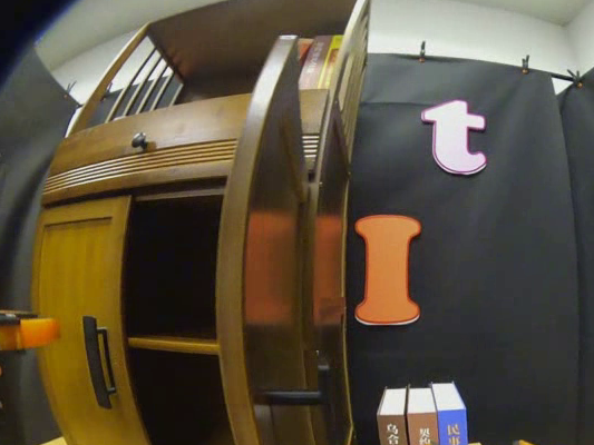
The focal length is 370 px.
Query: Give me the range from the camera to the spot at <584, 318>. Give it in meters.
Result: 0.69 meters or so.
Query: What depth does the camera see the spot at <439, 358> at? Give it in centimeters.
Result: Close to 81 centimeters.
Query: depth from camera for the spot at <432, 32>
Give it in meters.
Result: 1.85 meters, roughly.
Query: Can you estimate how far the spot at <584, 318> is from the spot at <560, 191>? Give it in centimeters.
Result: Best guess: 44 centimeters.
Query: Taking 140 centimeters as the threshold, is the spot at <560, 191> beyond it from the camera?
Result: no
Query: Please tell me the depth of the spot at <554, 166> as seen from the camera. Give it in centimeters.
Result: 86 centimeters, roughly.
